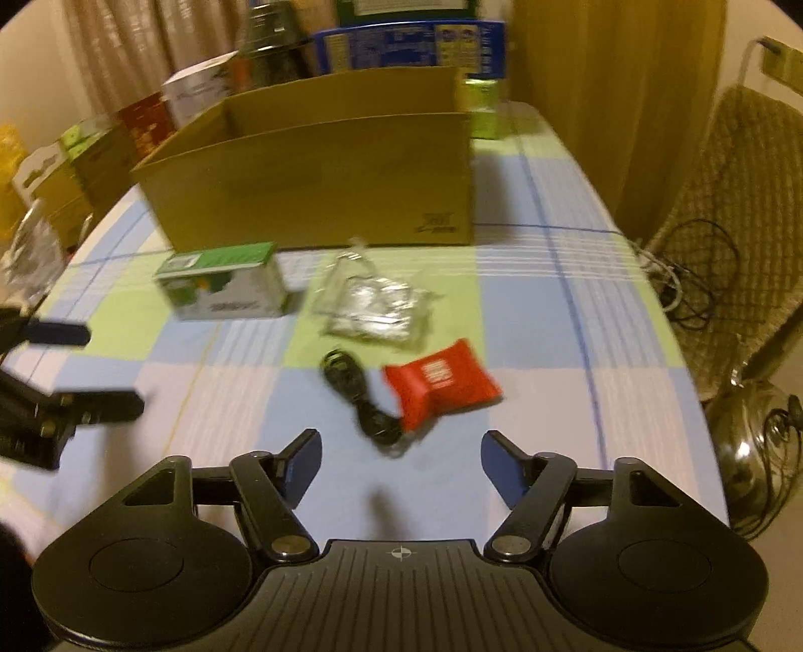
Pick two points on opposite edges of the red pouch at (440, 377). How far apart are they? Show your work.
Real size ≈ 3.7 cm
Edges: (432, 354), (452, 410)
Size in the image = √((452 - 432)² + (410 - 354)²) = 59 px
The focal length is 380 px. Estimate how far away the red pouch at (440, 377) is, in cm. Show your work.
Depth = focal length · real size / size in the image = 380 · 3.7 / 59 = 23.8 cm
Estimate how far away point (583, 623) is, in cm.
3.8
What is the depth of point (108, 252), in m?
0.430
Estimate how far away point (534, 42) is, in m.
0.507
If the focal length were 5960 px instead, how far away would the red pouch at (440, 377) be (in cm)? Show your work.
Depth = focal length · real size / size in the image = 5960 · 3.7 / 59 = 373.8 cm
